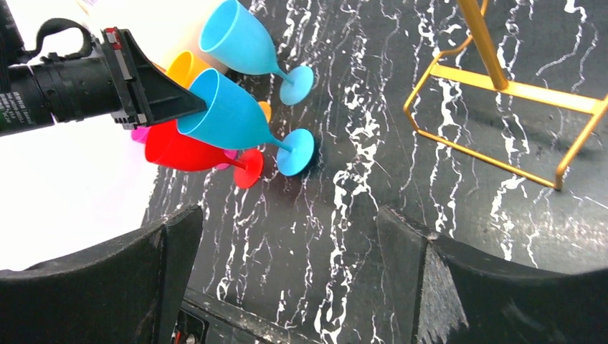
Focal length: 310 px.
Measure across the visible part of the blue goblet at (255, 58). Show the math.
True size ~ 18.2 cm
Edges: (210, 17), (301, 100)
Size in pixels = sqrt((301 - 210)**2 + (100 - 17)**2) = 123 px
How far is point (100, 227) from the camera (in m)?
0.720
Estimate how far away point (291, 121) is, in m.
0.517
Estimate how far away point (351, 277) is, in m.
0.367
